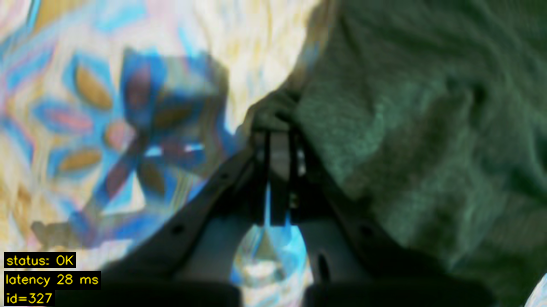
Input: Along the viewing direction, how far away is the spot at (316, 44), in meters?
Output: 0.098 m
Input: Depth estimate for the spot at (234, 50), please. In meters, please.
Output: 0.097 m
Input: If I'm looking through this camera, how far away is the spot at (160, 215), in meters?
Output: 0.114 m
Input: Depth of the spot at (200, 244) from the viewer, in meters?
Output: 0.061 m
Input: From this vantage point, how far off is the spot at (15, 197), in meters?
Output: 0.100 m
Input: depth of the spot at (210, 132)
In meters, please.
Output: 0.105 m
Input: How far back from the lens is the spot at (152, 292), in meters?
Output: 0.039 m
